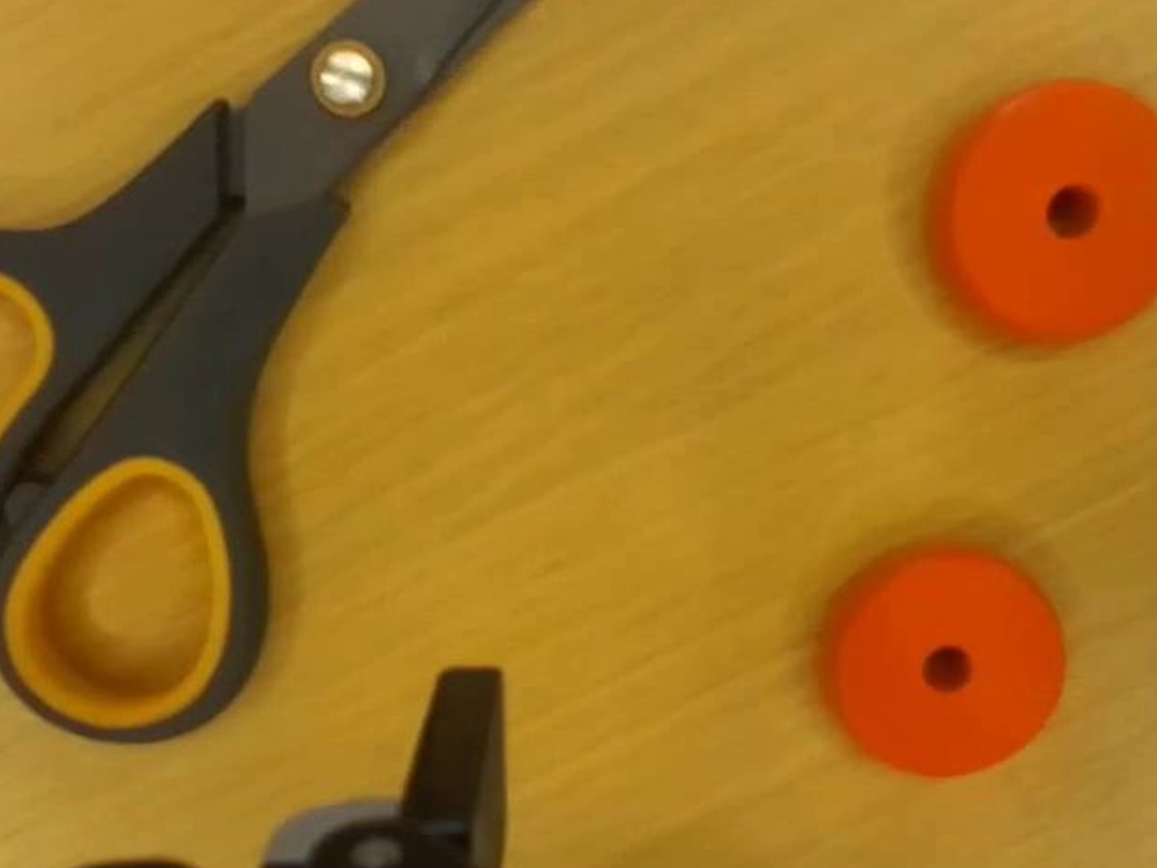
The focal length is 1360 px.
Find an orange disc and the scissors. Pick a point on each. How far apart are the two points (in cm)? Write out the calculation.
Orange disc: at (1067, 184), depth ≈ 19.5 cm
Scissors: at (211, 230), depth ≈ 19.2 cm
Difference across the image ≈ 12.2 cm
Depth difference = 19.5 - 19.2 = 0.3 cm
Total distance = √(difference across the image² + depth difference²) = √(12.2² + 0.3²) = 12.2 cm
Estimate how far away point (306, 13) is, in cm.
19.4
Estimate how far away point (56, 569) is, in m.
0.205
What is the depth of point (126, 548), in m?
0.210
